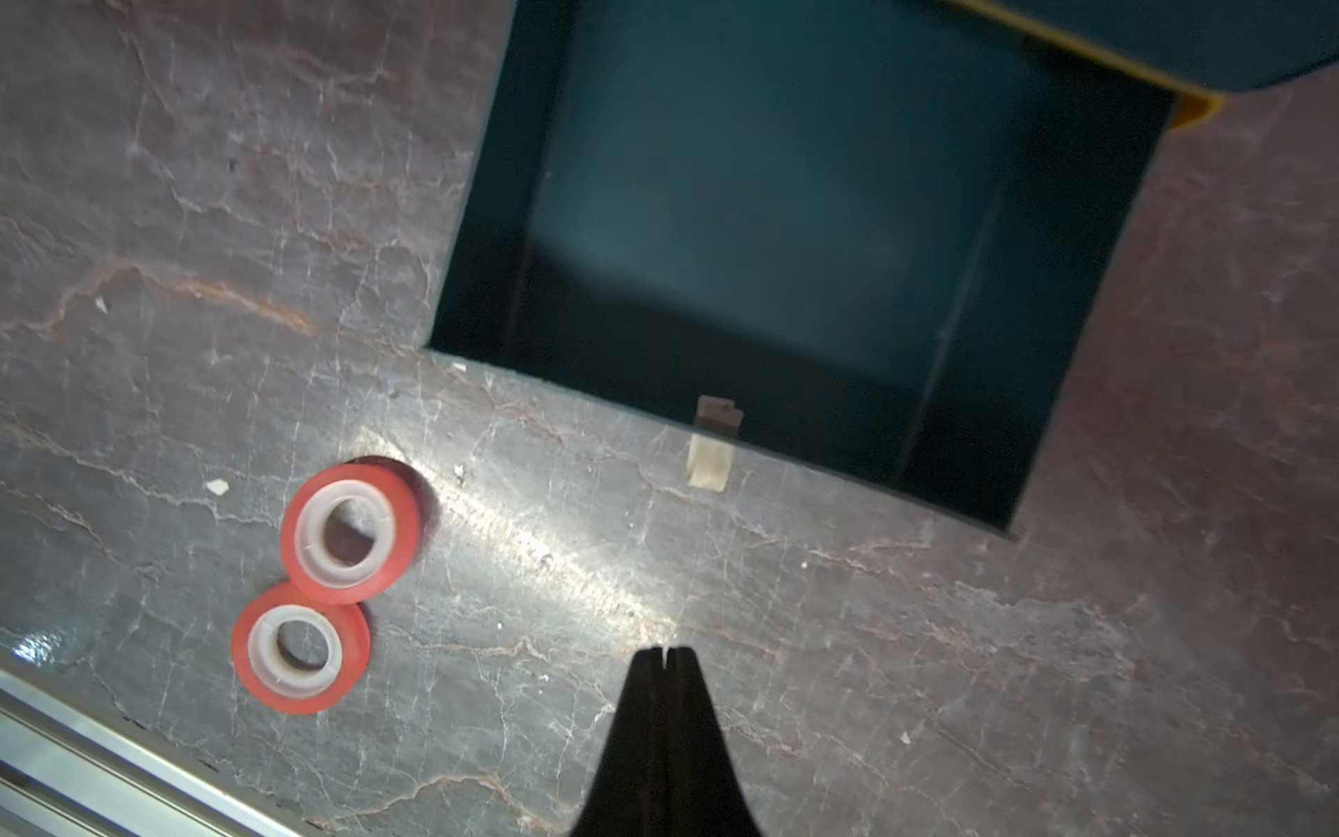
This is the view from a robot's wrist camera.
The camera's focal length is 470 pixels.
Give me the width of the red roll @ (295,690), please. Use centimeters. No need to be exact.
6cm.
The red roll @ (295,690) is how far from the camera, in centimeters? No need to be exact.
20cm.
